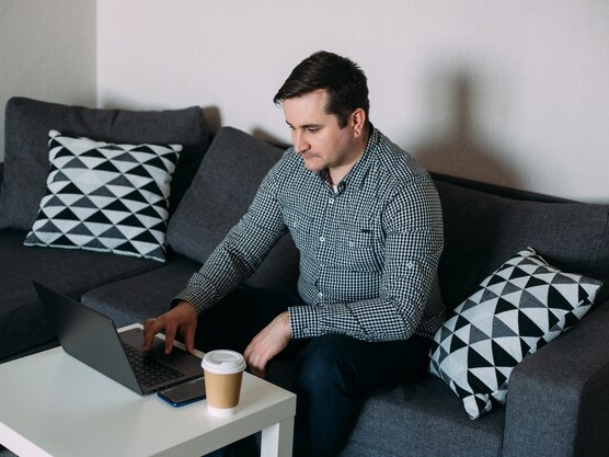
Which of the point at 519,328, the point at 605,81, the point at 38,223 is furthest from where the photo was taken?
the point at 38,223

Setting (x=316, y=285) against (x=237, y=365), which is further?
(x=316, y=285)

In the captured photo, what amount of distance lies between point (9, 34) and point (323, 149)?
1.70 metres

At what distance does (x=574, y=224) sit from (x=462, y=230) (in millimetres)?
293

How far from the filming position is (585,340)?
80.4 inches

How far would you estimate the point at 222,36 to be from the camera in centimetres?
327

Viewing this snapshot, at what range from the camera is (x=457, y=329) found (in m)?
2.17

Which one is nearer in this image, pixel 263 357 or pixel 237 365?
pixel 237 365

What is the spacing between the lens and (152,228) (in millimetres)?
2974

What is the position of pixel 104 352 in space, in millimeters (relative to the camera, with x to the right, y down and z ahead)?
(-397, 246, 1844)

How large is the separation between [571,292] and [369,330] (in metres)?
0.46

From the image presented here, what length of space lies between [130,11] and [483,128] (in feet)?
5.06

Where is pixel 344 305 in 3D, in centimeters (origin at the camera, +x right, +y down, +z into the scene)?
(9, 18, 215)

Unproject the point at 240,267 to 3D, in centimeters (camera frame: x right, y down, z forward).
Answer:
(-16, 10, 238)

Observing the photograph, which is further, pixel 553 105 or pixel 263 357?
pixel 553 105

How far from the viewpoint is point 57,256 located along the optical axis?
2906 millimetres

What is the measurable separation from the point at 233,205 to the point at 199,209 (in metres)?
0.13

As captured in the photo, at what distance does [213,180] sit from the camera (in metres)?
2.98

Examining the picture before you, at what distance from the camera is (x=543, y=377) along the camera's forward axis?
1885mm

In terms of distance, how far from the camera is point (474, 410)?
2.03 metres

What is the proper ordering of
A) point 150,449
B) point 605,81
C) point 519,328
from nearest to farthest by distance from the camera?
point 150,449, point 519,328, point 605,81

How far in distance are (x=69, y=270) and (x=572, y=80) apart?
1.56m

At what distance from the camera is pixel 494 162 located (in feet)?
8.89
